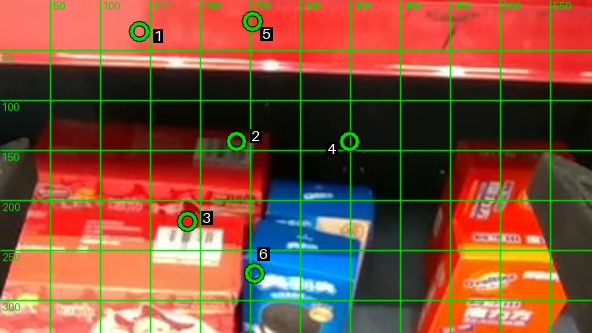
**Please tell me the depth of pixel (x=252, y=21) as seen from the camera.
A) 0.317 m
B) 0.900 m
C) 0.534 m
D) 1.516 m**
A

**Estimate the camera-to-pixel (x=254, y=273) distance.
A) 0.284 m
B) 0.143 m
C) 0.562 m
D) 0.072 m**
C

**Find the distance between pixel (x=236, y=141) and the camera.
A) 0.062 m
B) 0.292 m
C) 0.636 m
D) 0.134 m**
C

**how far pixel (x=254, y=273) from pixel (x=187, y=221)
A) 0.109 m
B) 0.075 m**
B

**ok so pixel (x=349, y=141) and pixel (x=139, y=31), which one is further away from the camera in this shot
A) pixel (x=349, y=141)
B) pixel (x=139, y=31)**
A

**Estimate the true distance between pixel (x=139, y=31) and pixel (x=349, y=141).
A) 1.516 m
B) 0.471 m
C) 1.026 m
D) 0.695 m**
B

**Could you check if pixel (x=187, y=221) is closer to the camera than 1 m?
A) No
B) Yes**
B

